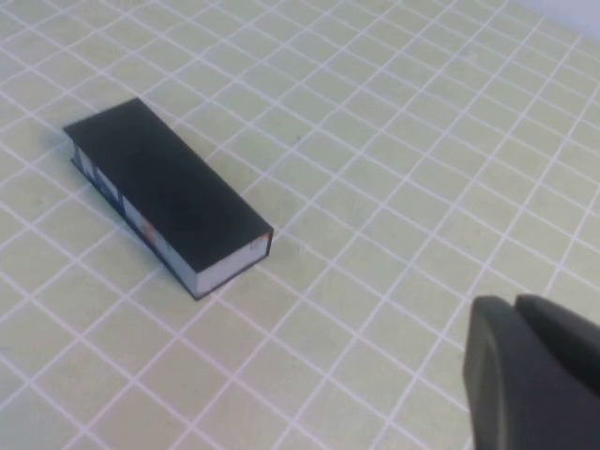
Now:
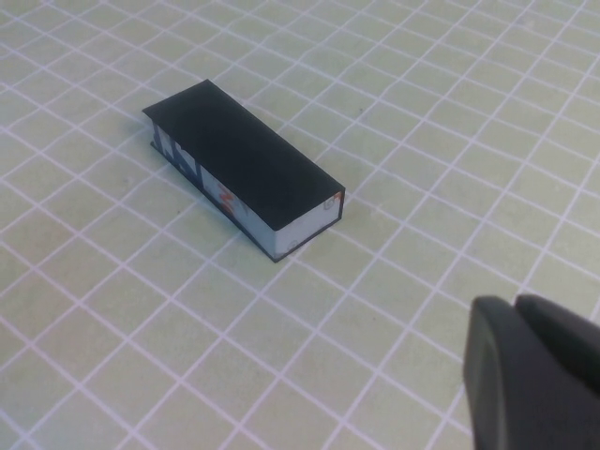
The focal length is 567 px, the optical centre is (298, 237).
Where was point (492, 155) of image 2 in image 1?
[423, 194]
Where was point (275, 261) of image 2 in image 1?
[196, 299]
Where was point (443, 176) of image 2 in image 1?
[374, 214]
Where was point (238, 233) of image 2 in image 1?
[160, 267]
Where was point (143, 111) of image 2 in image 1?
[64, 128]
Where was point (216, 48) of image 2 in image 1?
[151, 56]
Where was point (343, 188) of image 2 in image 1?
[271, 229]
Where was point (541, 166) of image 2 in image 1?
[469, 209]
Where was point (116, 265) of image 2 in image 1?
[22, 297]
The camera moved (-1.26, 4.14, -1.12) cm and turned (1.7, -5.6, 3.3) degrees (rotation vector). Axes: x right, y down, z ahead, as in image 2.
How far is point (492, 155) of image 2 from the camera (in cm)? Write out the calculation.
In image 1: (423, 194)
Lens distortion: small
Corrected for the turn = (423, 194) rotated by (-1.7, 5.6, -3.3) degrees = (480, 201)
Disparity in y = 201 − 155 = 46 px
Pixels from centre = 201 − 237 = -36 px
Depth = (focal length × move down − pixels from centre × move ahead) ÷ disparity = (567 × 4.14 − (-36) × (-1.12)) ÷ 46 = (2347.38 − 40.32) ÷ 46 = 2307.06 ÷ 46 = 50.2 cm
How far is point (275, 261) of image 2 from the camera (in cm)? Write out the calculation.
In image 1: (196, 299)
Lens distortion: small
Corrected for the turn = (196, 299) rotated by (-1.7, 5.6, -3.3) degrees = (256, 319)
Disparity in y = 319 − 261 = 58 px
Pixels from centre = 319 − 237 = 82 px
Depth = (focal length × move down − pixels from centre × move ahead) ÷ disparity = (567 × 4.14 − 82 × (-1.12)) ÷ 58 = (2347.38 − (-91.84)) ÷ 58 = 2439.22 ÷ 58 = 42.1 cm
